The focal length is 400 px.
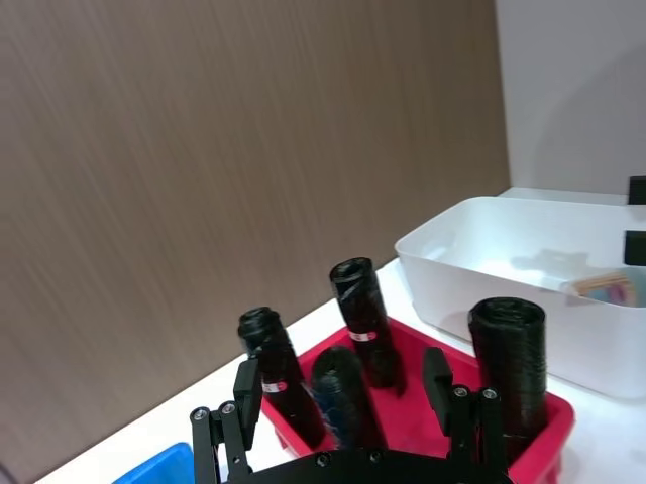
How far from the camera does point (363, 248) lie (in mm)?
702

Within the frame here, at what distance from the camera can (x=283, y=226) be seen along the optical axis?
1.976 feet

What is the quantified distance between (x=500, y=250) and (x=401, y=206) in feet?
0.637

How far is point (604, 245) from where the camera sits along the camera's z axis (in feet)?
1.637

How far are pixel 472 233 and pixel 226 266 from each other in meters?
0.373

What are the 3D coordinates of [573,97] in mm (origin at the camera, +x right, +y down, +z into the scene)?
(468, -262, 739)

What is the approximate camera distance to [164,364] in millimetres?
534

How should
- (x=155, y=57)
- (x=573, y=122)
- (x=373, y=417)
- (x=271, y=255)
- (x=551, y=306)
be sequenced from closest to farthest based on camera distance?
(x=373, y=417) → (x=551, y=306) → (x=155, y=57) → (x=271, y=255) → (x=573, y=122)

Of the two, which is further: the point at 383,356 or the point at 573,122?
the point at 573,122

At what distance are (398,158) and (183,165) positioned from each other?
1.231ft

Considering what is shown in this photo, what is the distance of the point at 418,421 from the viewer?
1.320ft

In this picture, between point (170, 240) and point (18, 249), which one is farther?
point (170, 240)

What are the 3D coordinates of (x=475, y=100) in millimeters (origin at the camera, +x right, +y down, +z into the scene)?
(307, -277, 802)

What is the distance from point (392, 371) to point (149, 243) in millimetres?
331

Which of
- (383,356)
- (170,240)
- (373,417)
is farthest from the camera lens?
(170,240)

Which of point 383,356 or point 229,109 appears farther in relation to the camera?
point 229,109

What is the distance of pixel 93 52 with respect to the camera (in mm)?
431

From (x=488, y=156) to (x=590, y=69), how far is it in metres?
0.234

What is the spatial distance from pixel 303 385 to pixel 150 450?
231 millimetres

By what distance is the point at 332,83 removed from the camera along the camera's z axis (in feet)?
1.991

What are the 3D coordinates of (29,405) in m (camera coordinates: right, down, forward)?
(-0.340, 0.195, 0.454)

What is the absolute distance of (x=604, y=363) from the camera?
1.159ft

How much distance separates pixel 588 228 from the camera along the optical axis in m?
0.504
